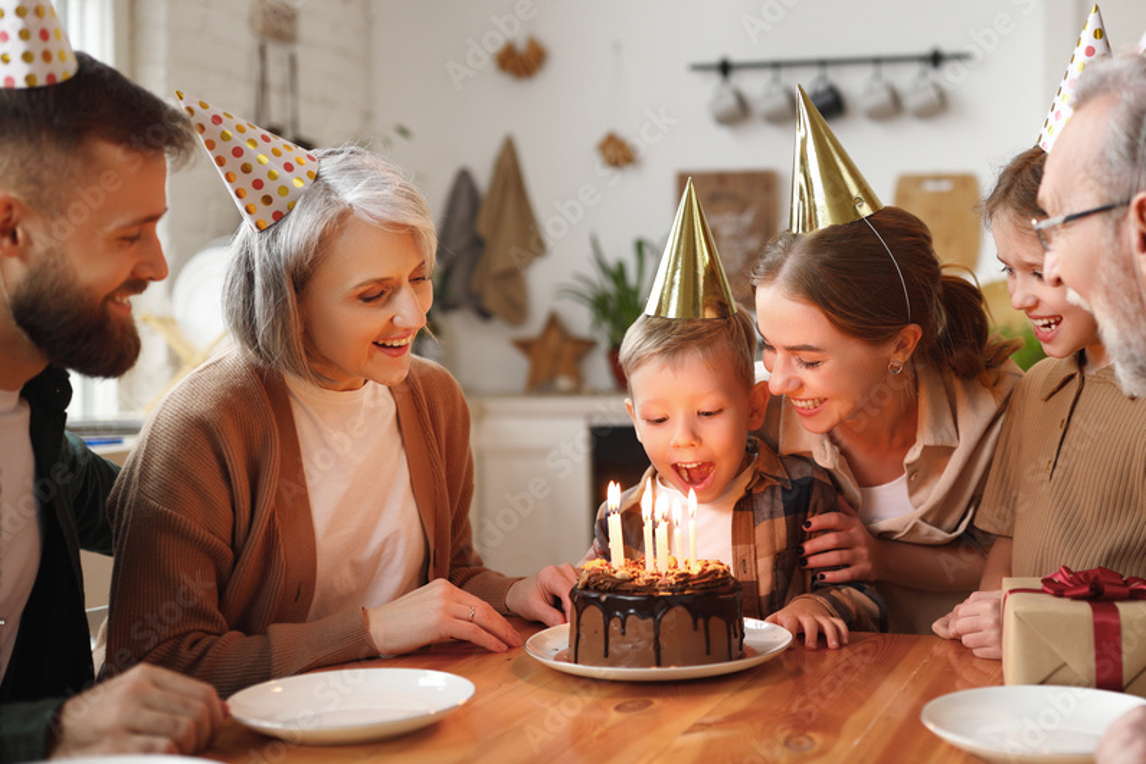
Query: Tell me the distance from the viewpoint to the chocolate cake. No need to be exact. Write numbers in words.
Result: five feet
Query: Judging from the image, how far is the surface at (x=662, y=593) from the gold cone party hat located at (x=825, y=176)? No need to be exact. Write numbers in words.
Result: two feet
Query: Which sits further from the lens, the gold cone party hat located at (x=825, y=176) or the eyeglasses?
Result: the gold cone party hat
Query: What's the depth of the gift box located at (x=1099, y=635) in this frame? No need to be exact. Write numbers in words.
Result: five feet
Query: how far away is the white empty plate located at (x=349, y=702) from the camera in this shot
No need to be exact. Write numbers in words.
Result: five feet
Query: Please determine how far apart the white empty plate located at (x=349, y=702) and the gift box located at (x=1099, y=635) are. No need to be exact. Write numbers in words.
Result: two feet
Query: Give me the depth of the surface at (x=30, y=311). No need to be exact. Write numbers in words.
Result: five feet
